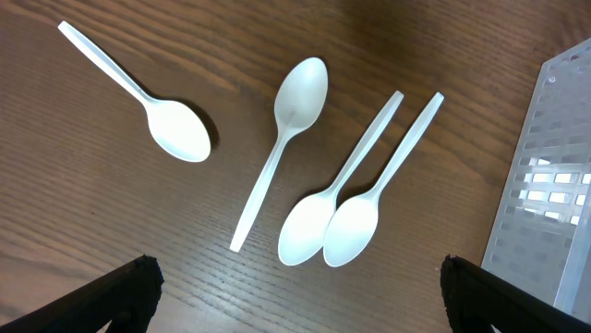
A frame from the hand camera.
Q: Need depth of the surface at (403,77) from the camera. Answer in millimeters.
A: About 251 millimeters.
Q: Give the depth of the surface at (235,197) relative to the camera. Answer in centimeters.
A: About 24.8 centimeters.
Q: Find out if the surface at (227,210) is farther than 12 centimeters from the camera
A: Yes.
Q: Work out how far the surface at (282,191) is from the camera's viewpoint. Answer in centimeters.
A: About 24.9 centimeters.
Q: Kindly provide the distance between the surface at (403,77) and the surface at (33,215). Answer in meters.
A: About 0.327 meters.
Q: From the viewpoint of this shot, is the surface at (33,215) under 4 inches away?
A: No.
